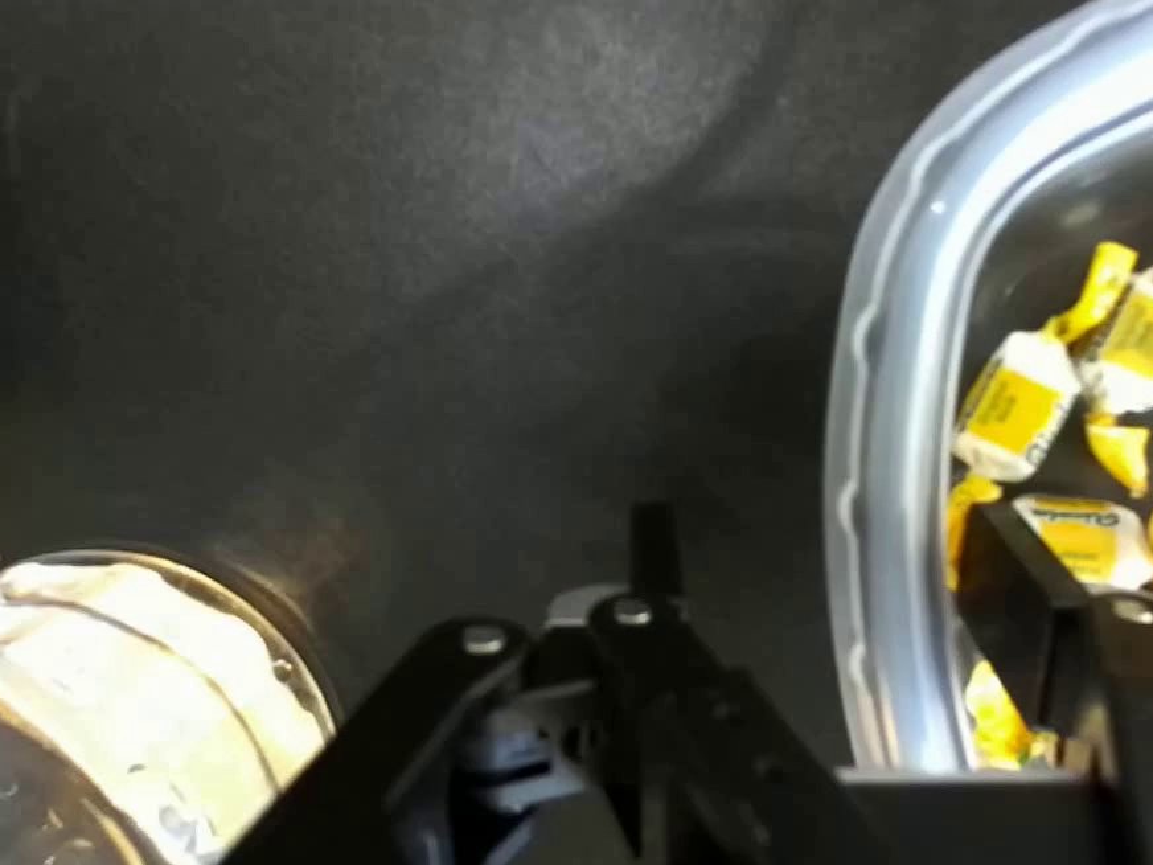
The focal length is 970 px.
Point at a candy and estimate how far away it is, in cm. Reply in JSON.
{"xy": [1088, 531], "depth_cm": 17.2}
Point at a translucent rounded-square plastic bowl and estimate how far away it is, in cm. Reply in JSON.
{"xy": [1035, 163], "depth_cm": 12.2}
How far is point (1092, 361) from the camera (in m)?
0.164
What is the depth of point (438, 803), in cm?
9.4
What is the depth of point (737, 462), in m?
0.185
